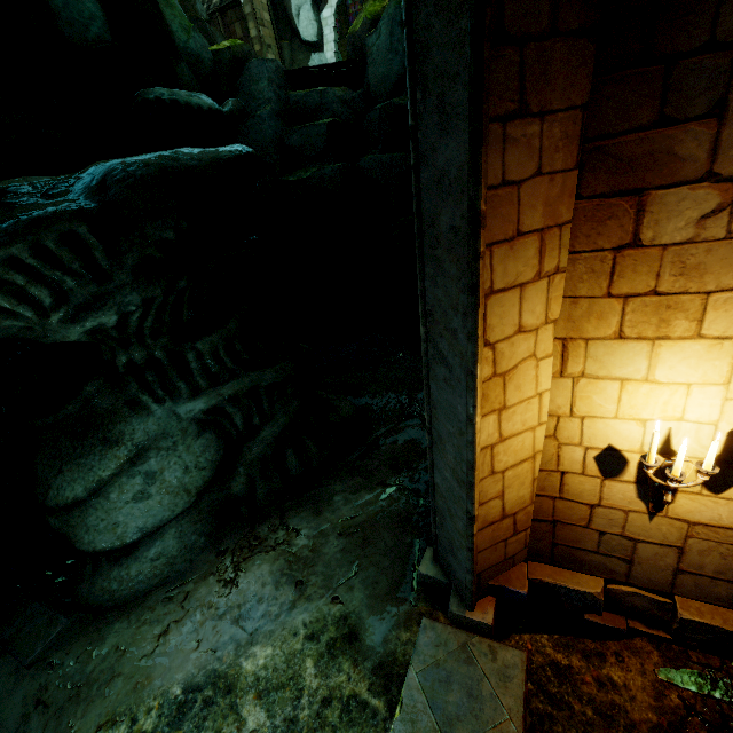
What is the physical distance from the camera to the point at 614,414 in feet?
9.80

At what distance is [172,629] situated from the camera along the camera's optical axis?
4645mm

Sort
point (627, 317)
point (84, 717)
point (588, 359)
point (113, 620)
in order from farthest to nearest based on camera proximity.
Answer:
point (113, 620) > point (84, 717) > point (588, 359) > point (627, 317)

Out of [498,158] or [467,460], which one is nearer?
[498,158]

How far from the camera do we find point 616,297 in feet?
8.56

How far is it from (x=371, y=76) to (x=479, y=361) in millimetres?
10858

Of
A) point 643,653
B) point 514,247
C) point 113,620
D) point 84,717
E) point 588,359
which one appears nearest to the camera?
point 514,247

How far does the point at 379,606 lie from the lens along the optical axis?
4426 mm

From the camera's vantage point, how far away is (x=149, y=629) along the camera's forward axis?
471 centimetres

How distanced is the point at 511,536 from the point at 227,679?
350 centimetres

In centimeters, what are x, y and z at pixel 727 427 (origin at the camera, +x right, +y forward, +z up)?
(266, 270, -45)

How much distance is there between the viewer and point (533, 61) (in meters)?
2.00

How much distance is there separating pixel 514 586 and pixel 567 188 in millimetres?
3810

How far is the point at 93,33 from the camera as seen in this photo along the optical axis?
788cm

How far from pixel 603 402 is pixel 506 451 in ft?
2.83

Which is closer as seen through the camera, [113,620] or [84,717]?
[84,717]

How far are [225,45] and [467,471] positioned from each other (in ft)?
42.9

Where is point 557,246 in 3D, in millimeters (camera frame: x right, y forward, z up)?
(1326, 2549, 832)

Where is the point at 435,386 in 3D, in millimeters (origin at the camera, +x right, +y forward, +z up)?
(634, 3354, -183)

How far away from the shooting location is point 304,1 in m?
23.3

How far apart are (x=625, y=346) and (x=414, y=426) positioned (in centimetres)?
505

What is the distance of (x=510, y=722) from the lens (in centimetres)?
333

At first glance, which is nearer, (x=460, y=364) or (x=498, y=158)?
(x=498, y=158)
